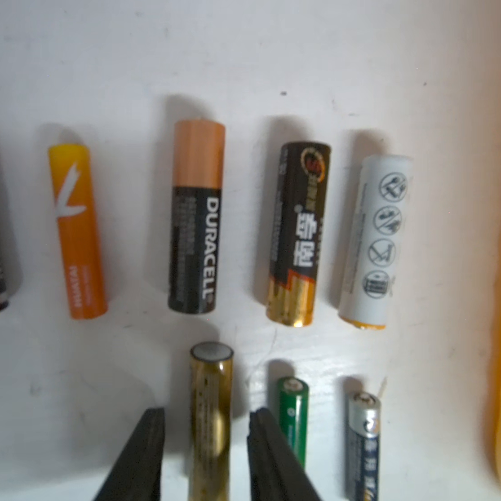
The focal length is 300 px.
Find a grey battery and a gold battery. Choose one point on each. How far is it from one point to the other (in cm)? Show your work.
Grey battery: at (364, 405), depth: about 10.1 cm
Gold battery: at (211, 365), depth: about 8.7 cm
Gap in the image plane: about 5.4 cm
Depth gap = 10.1 - 8.7 = 1.4 cm
Distance = sqrt(gap in the image plane^2 + depth gap^2) = sqrt(5.4^2 + 1.4^2) = 5.6 cm
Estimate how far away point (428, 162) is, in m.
0.10
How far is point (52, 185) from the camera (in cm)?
7.7
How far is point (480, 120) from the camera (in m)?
0.10
